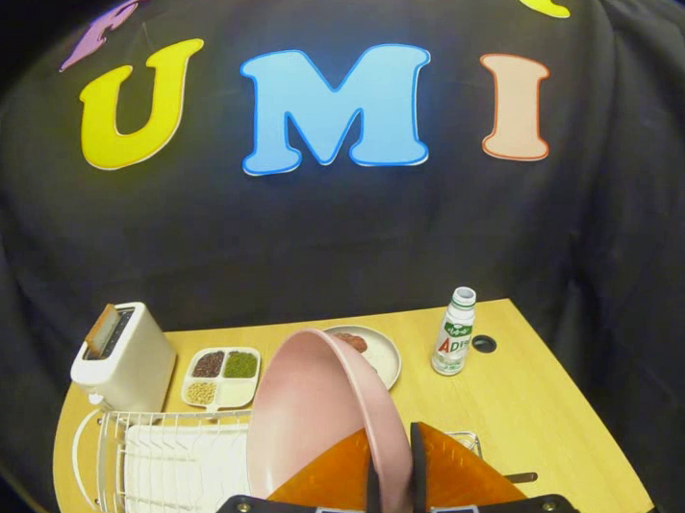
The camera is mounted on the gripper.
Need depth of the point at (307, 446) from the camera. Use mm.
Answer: roughly 197 mm
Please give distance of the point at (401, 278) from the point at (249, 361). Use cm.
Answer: roughly 38.9 cm
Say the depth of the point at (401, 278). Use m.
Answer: roughly 0.702 m
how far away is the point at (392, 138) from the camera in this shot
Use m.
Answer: roughly 0.553 m
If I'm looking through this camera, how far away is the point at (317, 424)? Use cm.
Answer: roughly 20.3 cm
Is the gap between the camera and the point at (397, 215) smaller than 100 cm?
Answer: yes
